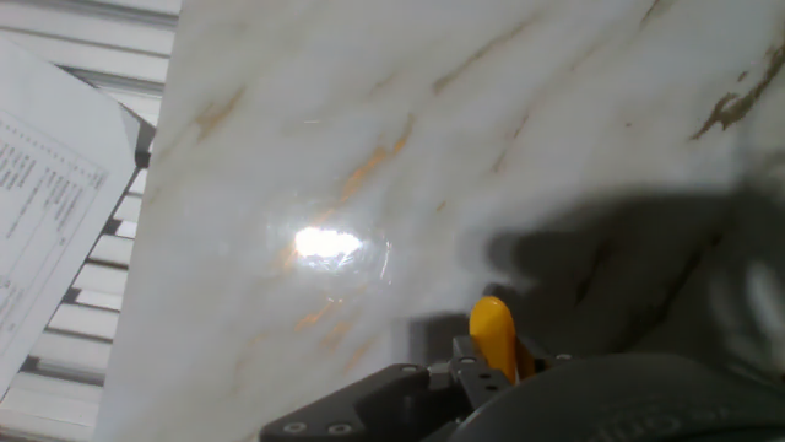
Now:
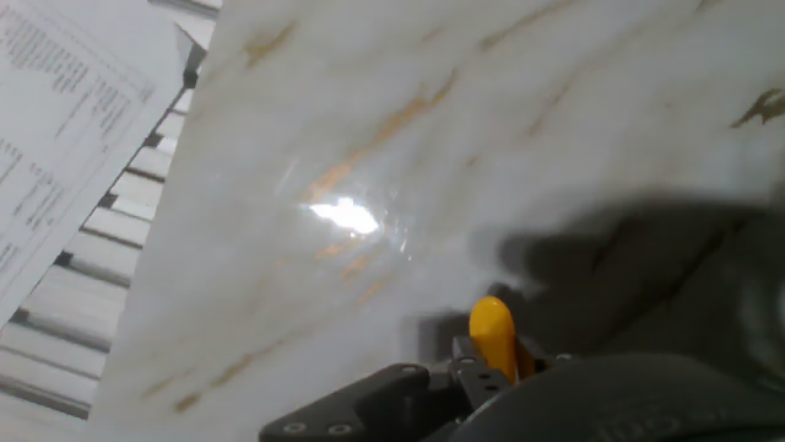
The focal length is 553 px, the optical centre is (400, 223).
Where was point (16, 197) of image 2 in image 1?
out of view
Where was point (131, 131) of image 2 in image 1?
[88, 220]
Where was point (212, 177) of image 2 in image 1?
[178, 260]
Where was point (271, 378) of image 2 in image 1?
out of view
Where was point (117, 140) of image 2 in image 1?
[73, 231]
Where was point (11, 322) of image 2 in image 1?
out of view
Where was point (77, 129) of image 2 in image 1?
[30, 224]
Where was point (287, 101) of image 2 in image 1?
[248, 173]
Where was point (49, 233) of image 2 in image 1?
[16, 335]
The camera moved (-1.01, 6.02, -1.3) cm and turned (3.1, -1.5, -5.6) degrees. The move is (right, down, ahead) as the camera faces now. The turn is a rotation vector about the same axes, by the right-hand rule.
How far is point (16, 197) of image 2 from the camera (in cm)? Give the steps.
Match in image 1: out of view, so can't triangulate
Depth: about 37.1 cm
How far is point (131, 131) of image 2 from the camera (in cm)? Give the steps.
Match in image 1: (88, 220)
Lens distortion: small
With the camera's turn undone = (88, 220) rotated by (-3.1, 1.5, 5.6) degrees = (107, 220)
Shift in y = 220 - 131 = 89 px
Pixels from centre = 220 - 223 = -3 px
Depth = (focal length * move down - pixels from centre * move ahead) / shift = (553 * 6.02 - (-3) * (-1.3)) / 89 = (3329.06 - 3.9) / 89 = 3325.16 / 89 = 37.4 cm
